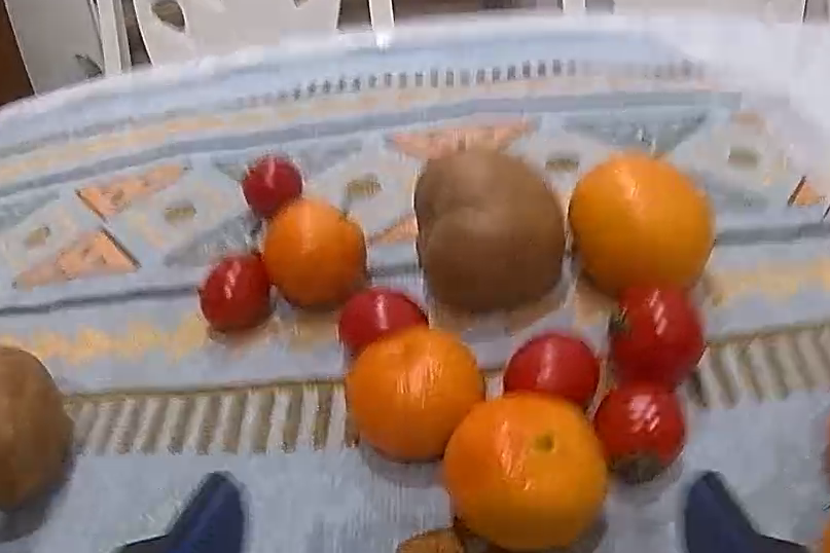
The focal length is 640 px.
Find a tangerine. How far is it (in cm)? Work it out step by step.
Position in the image: (411, 388)
Opposite edges: (370, 445), (451, 334)
Apparent span = sqrt((451 - 370)**2 + (445 - 334)**2) = 137 px
Actual span ~ 4.1 cm
Distance = focal length * actual span / apparent span = 640 * 4.1 / 137 = 19.2 cm
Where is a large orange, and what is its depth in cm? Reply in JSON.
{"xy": [526, 476], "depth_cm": 15.3}
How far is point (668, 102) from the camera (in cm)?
35.5
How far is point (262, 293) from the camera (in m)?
0.240
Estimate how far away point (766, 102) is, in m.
0.357
